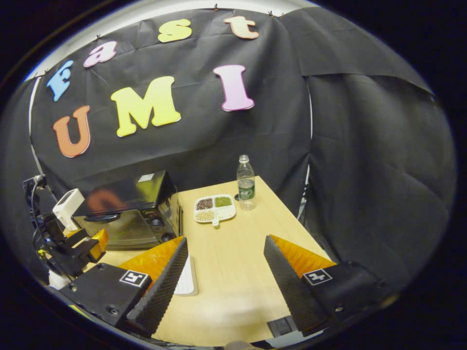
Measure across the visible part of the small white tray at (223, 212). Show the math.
Physical size ≈ 15.8 cm
Edges: (193, 213), (235, 208)
Apparent size = √((235 − 193)² + (213 − 208)²) = 42 px
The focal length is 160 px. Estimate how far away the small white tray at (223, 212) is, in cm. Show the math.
Distance from the camera = focal length × physical size / apparent size = 160 × 15.8 / 42 = 60.2 cm
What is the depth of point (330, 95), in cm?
49.7
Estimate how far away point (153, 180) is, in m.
0.472
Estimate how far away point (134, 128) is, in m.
0.663
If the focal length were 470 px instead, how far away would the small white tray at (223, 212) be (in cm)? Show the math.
Distance from the camera = focal length × physical size / apparent size = 470 × 15.8 / 42 = 176.8 cm
